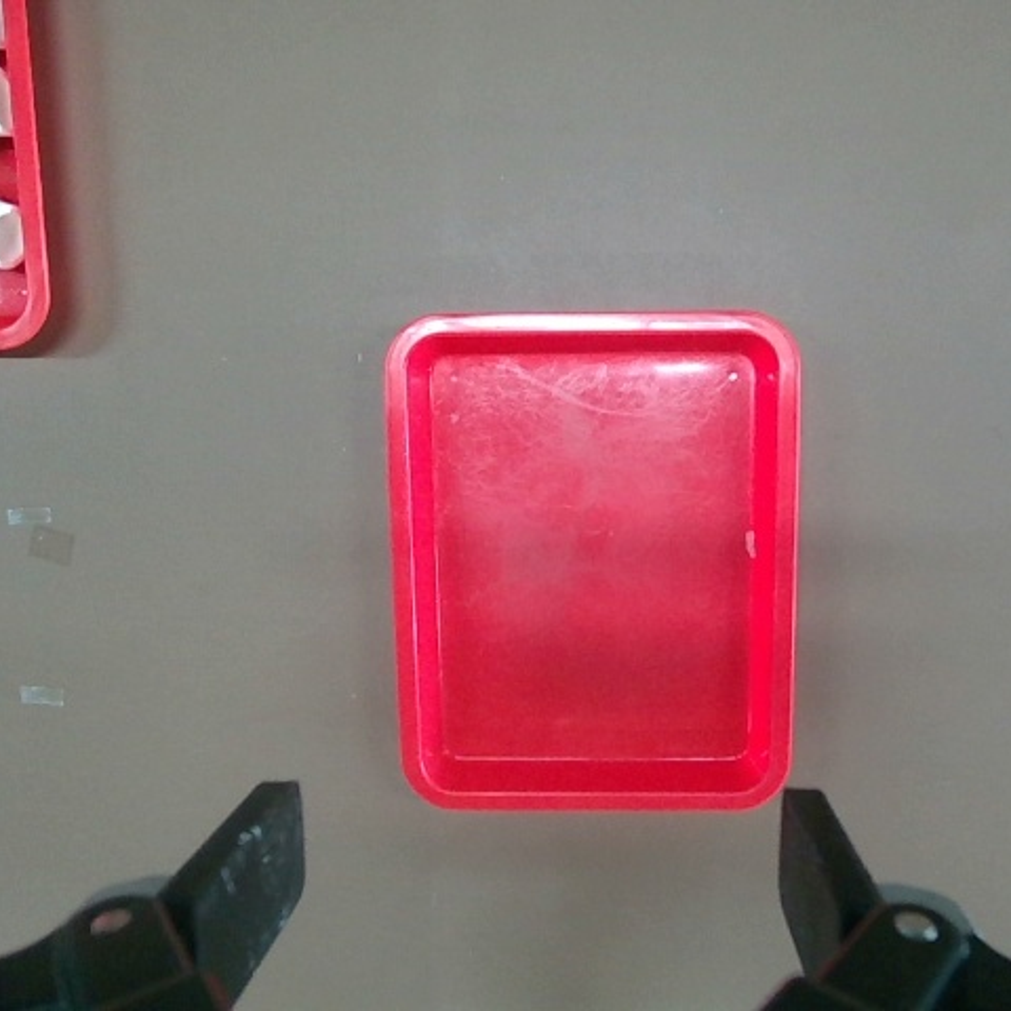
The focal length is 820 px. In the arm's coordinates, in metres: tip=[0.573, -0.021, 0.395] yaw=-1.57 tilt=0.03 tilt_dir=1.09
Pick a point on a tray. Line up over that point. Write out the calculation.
Tray: at (595, 468)
Where the gripper would land: (599, 537)
Gap right in the picture ≈ -0.003 m
Gap up in the picture ≈ 0.047 m
Picture right, in the arm's axes = (cos(yaw), sin(yaw)) = (cos(-1.57), sin(-1.57)) = (0.001, -1.000)
Picture up, in the arm's axes = (-sin(yaw), cos(yaw)) = (1.000, 0.001)
Move = gap right · picture right + gap up · picture up = -0.003 · (0.001, -1.000) + 0.047 · (1.000, 0.001) = (0.047, 0.003) m
Target = tip + move = (0.573, -0.021) + (0.047, 0.003) = (0.620, -0.018) m
Distance to move = √(0.047² + 0.003²) = 0.047 m
Lined up before the move (within 0.02 m)? 0.047 ≥ 0.02, so no
